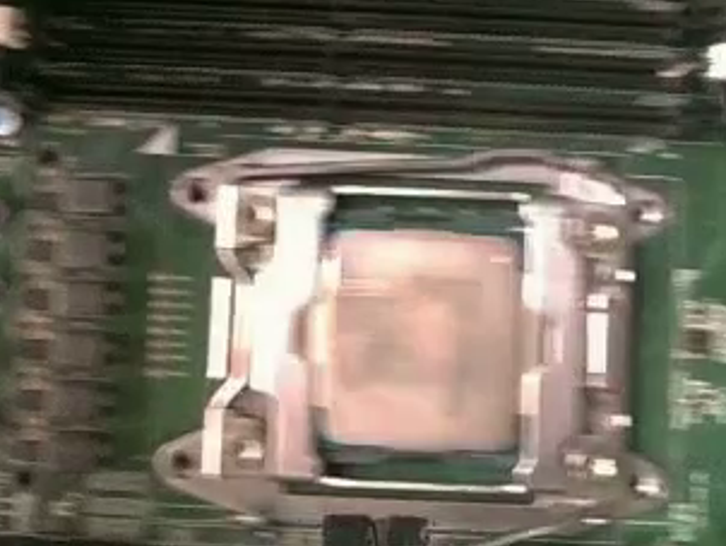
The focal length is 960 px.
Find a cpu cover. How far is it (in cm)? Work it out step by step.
Pixel: (270, 323)
Opposite edges: (212, 331), (627, 346)
Apparent span = sqrt((627 - 212)^2 + (346 - 331)^2) = 415 px
Actual span ≈ 8.4 cm
Distance from the camera = focal length * actual span / apparent span = 960 * 8.4 / 415 = 19.4 cm
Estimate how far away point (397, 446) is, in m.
0.188
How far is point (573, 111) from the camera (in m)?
0.201
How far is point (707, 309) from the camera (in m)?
0.198
